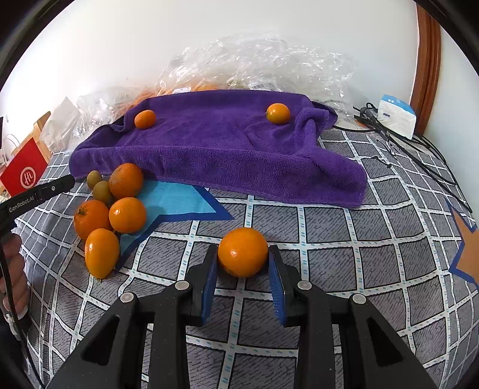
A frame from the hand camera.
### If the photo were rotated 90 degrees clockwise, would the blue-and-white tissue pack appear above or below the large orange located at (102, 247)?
below

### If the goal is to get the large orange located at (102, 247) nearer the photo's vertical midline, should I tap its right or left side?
left

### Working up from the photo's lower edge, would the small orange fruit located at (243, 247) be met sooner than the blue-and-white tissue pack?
yes

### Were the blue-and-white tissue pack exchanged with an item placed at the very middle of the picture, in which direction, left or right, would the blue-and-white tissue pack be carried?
left

